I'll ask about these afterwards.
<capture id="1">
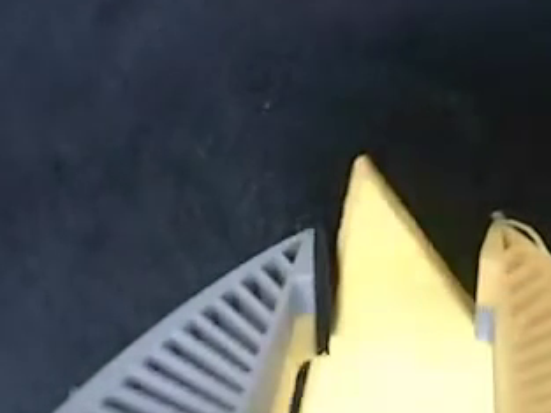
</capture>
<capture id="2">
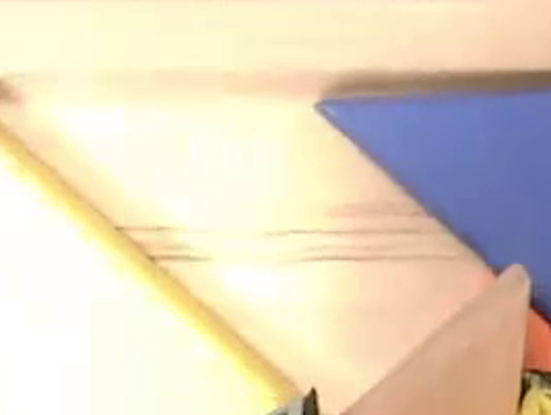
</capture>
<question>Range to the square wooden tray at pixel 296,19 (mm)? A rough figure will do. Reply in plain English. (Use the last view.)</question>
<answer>Maybe 120 millimetres.</answer>
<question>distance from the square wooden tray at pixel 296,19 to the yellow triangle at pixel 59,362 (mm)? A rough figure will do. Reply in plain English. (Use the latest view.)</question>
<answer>Around 55 millimetres, point to point.</answer>
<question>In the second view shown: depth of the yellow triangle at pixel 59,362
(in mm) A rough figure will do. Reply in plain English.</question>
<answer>129 millimetres, roughly.</answer>
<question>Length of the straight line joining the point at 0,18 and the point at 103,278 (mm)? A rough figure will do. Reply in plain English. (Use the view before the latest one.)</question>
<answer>Estimated: 39 millimetres.</answer>
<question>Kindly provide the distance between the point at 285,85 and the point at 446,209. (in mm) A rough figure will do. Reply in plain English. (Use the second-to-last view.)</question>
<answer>Estimated: 27 millimetres.</answer>
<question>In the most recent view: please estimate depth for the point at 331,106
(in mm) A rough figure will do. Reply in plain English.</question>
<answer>Somewhere near 122 millimetres.</answer>
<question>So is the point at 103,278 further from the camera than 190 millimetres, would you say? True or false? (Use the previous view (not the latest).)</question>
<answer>false</answer>
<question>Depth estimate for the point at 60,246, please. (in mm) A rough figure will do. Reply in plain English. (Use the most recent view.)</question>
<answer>Its depth is about 126 millimetres.</answer>
